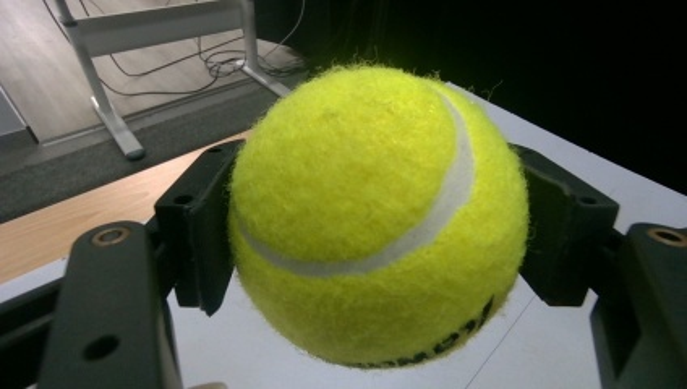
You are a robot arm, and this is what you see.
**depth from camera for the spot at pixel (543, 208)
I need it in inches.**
about 3.4 in

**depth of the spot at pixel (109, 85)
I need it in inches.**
about 72.3 in

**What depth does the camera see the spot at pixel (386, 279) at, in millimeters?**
about 63 mm

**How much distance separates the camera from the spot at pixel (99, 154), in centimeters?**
about 142.9 cm

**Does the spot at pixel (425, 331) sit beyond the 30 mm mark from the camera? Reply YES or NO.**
YES

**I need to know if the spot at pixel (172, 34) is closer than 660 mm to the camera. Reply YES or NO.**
NO

